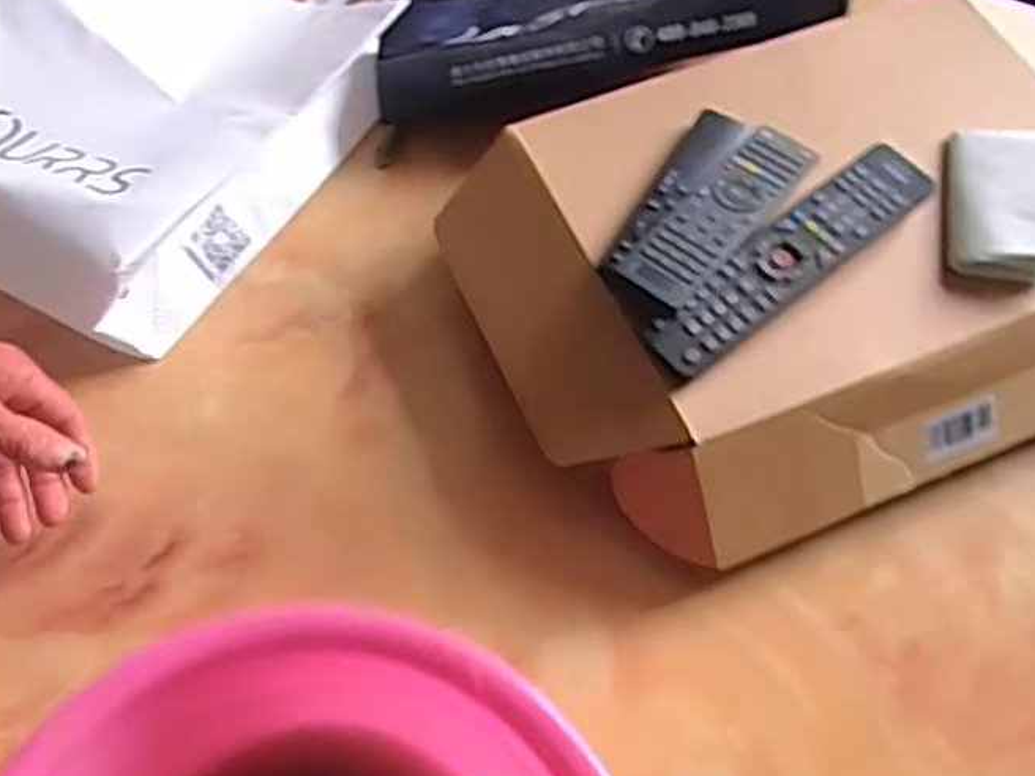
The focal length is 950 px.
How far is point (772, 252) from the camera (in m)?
0.559
